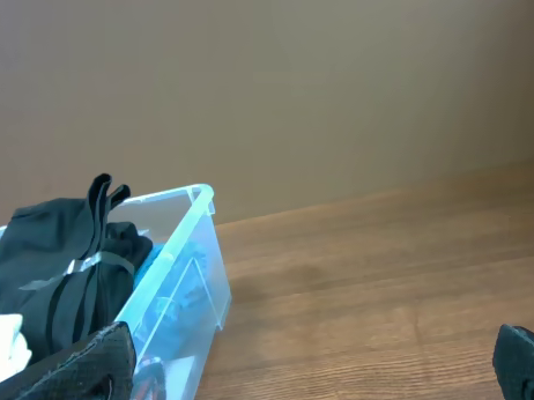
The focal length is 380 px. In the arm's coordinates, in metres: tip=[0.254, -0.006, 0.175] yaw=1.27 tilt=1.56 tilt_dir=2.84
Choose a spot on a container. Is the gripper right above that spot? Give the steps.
Container: at (206, 269)
Spot straight below the gripper: below the image
Offset right in the image ~ -0.147 m
Offset up in the image ~ 0.244 m
Image right, in the arm's axes = (cos(yaw), sin(yaw)) = (cos(1.27), sin(1.27)) = (0.296, 0.955)
Image up, in the arm's axes = (-sin(yaw), cos(yaw)) = (-0.955, 0.296)
Move = offset right * image right + offset up * image up = -0.147 * (0.296, 0.955) + 0.244 * (-0.955, 0.296) = (-0.277, -0.068) m
New position = tip + move = (0.254, -0.006) + (-0.277, -0.068) = (-0.023, -0.074) m
Distance to move = sqrt((-0.277)**2 + (-0.068)**2) = 0.285 m
Lined up (within 0.02 m)? 0.285 >= 0.02, so no
